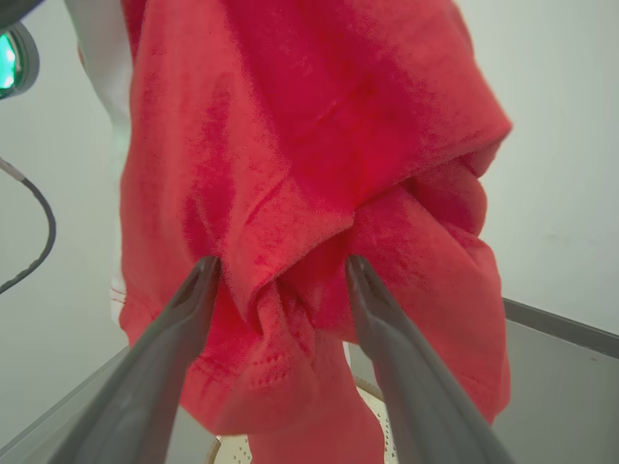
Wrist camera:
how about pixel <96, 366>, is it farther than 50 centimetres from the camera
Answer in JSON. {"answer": true}
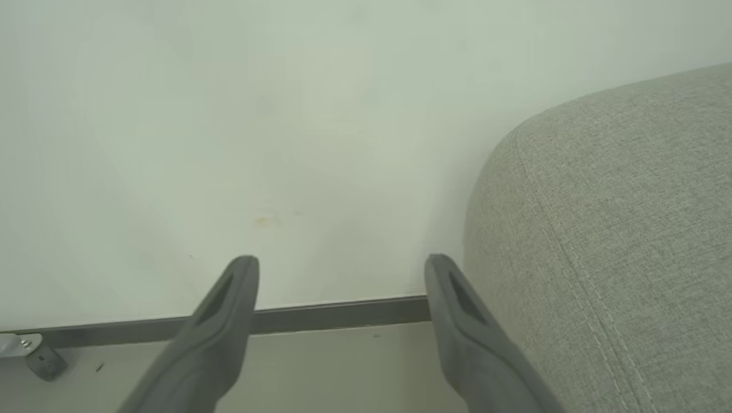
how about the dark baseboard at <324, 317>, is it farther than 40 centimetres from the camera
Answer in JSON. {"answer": true}
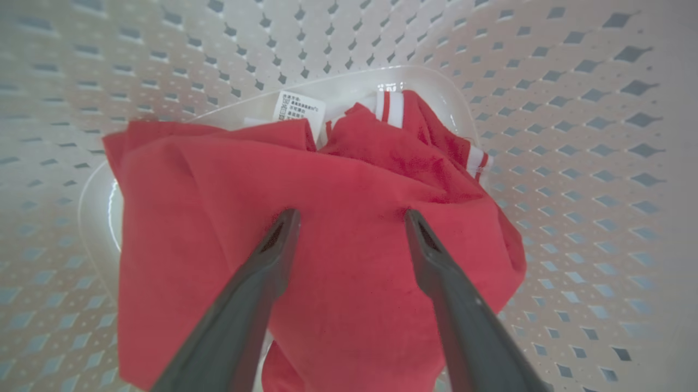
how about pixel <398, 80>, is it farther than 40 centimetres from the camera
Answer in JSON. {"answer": false}
